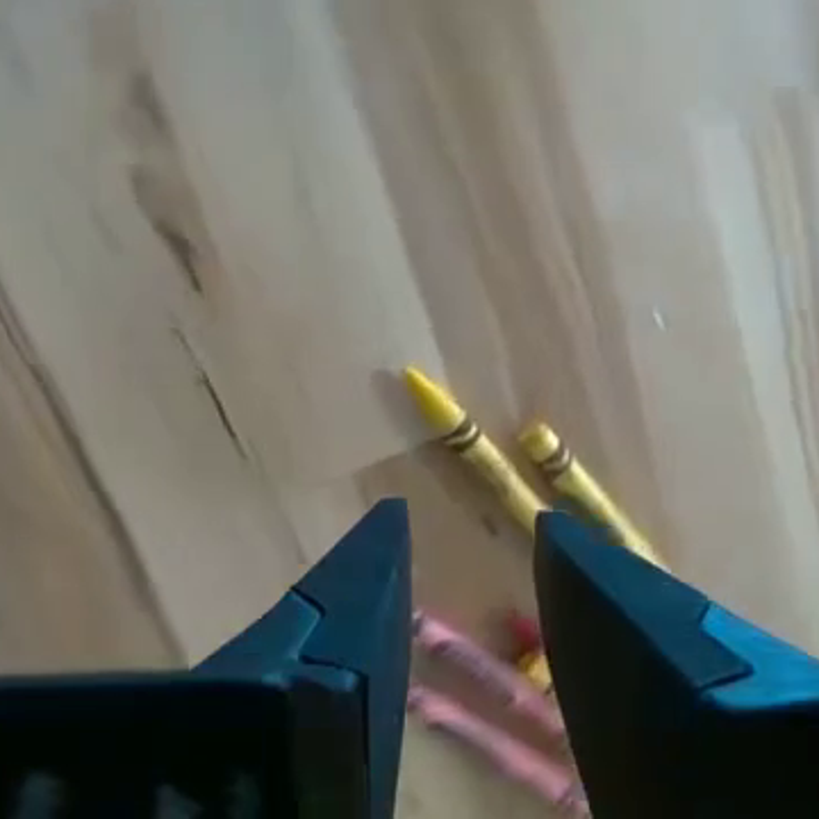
Rotating the picture 90 degrees counterclockwise, which would sit farther left, the pink crayon @ (526, 765) or the yellow crayon @ (572, 478)?
the yellow crayon
Which side should I shove the yellow crayon @ (572, 478) from, left or right, so it slides out of the frame across the more distant side edge?
right
Starting a slow upward pan at the bottom of the picture, which would a viewer see before the other: the pink crayon @ (526, 765) or the yellow crayon @ (572, 478)?
the pink crayon
